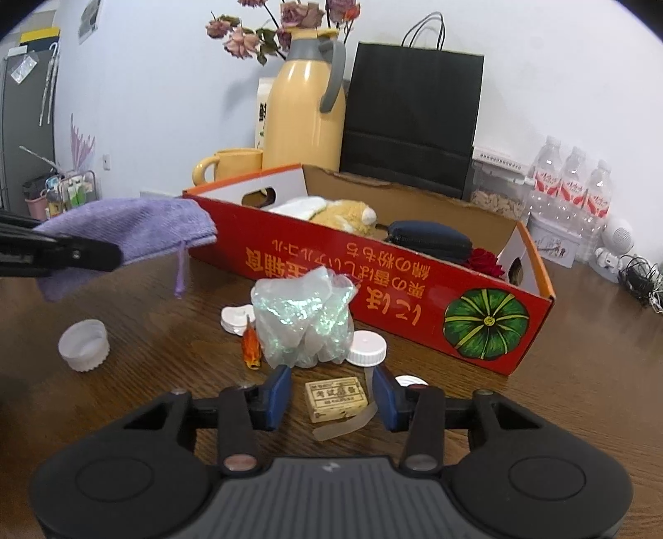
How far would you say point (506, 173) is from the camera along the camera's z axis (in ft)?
1.371

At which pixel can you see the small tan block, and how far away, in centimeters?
(337, 398), 16.0 centimeters

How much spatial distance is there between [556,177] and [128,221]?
0.659m

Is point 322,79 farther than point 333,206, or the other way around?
point 322,79

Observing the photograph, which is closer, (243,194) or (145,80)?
(243,194)

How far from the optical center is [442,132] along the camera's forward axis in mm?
462

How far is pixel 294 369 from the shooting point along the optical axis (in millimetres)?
190

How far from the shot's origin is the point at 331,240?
211mm

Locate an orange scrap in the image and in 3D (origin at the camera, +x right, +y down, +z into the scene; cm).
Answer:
[251,348], at (-5.0, 3.1, 18.7)

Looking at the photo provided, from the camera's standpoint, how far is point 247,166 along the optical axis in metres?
0.496

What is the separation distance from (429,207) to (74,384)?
1.377ft

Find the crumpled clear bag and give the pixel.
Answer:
(304, 321)

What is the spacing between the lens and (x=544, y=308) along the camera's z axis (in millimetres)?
163

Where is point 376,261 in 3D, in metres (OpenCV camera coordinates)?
(0.029, -0.025, 0.204)

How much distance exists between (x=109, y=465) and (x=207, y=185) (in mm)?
298

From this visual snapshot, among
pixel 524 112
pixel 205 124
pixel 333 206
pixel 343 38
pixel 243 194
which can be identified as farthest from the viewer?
pixel 205 124

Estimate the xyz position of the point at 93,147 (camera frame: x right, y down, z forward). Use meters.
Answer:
(-1.314, -0.834, 1.153)

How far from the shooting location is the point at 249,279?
272mm

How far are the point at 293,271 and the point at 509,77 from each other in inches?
23.92

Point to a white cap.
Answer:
[367,350]

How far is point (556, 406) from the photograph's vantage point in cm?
17.5

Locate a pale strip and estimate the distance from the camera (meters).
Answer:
(346, 425), 0.152 meters
